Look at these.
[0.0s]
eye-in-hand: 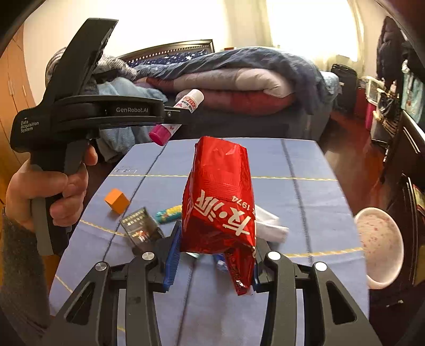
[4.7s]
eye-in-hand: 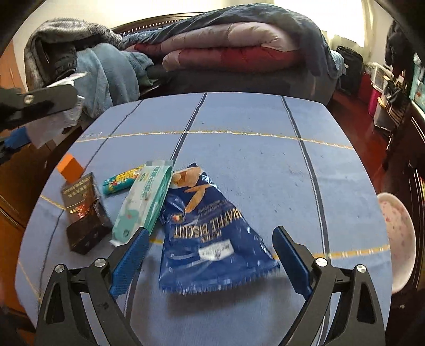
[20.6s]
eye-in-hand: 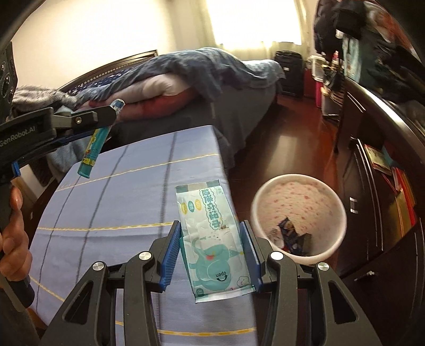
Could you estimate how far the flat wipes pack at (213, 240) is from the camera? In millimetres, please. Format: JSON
{"estimate_mm": 108}
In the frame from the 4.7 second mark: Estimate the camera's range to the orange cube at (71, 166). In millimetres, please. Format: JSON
{"estimate_mm": 183}
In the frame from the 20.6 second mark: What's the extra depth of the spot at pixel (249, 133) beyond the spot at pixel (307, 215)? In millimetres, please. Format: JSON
{"estimate_mm": 606}
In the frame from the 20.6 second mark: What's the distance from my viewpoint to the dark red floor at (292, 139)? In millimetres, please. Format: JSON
{"estimate_mm": 1232}
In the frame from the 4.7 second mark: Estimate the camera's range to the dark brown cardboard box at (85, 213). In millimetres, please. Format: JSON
{"estimate_mm": 135}
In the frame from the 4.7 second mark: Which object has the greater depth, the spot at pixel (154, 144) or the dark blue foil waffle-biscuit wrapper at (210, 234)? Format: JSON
{"estimate": "spot at pixel (154, 144)"}
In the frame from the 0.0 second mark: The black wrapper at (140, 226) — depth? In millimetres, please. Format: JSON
{"estimate_mm": 238}
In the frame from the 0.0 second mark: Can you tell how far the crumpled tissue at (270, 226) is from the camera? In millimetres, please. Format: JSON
{"estimate_mm": 182}
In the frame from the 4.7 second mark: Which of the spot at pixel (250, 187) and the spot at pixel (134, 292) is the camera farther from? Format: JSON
{"estimate": "spot at pixel (250, 187)"}
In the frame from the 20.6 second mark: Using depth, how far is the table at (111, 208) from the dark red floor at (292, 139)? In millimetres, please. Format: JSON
{"estimate_mm": 1381}
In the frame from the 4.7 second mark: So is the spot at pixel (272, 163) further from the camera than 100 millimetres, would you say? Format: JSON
{"estimate": true}
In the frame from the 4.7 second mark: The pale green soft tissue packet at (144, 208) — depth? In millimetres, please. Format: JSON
{"estimate_mm": 133}
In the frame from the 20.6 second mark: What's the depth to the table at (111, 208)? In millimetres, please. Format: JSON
{"estimate_mm": 275}
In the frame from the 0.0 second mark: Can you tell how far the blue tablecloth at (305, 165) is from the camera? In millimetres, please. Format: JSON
{"estimate_mm": 313}
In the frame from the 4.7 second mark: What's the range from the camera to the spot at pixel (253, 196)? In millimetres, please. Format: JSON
{"estimate_mm": 150}
